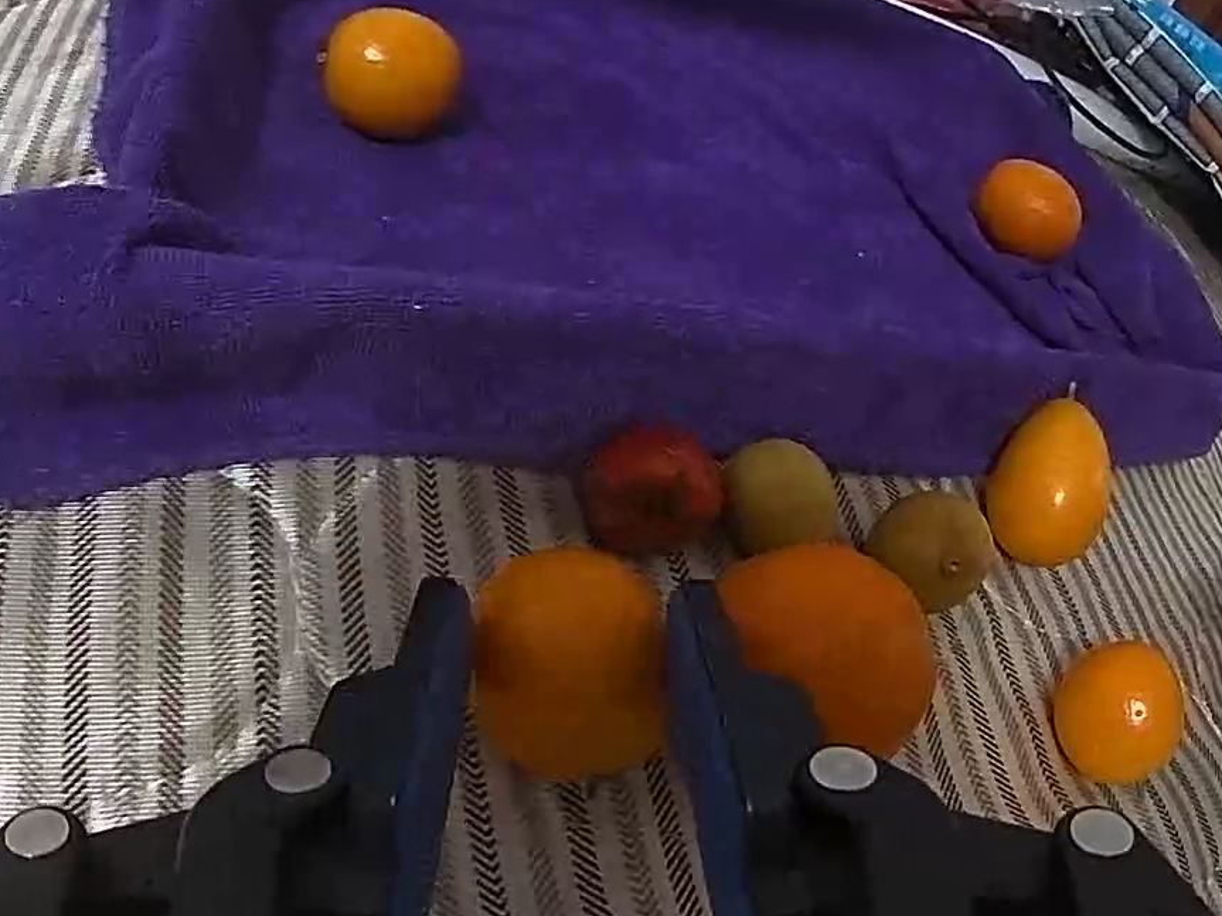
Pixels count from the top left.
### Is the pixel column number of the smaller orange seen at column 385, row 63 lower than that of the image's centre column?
yes

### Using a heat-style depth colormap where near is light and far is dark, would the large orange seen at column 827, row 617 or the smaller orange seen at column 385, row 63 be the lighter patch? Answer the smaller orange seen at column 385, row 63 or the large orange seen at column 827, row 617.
the large orange

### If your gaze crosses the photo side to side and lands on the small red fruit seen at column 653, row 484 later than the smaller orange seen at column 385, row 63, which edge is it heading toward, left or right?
right

